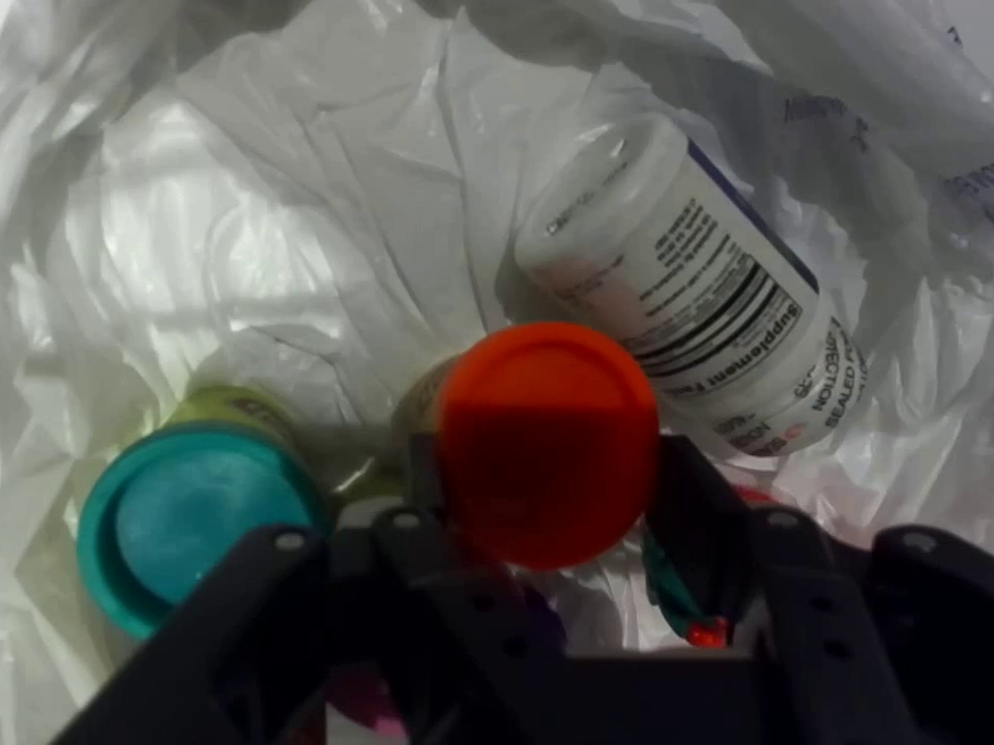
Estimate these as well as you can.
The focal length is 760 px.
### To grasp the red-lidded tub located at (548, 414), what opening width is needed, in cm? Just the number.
4.6

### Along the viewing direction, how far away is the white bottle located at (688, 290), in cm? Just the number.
16.2

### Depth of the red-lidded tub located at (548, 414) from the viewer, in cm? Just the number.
15.7

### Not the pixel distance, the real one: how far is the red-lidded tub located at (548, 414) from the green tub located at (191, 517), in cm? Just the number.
7.6

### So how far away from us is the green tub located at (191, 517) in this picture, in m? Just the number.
0.155

